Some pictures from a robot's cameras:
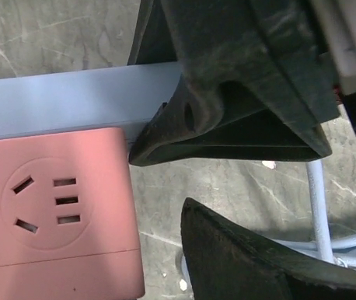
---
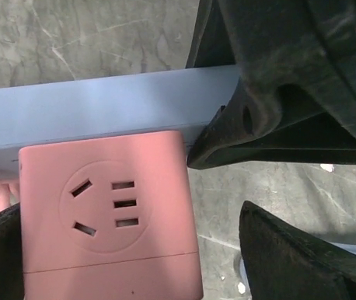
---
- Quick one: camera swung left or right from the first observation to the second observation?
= left
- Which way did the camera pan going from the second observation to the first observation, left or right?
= right
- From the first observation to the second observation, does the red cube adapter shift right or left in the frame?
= right
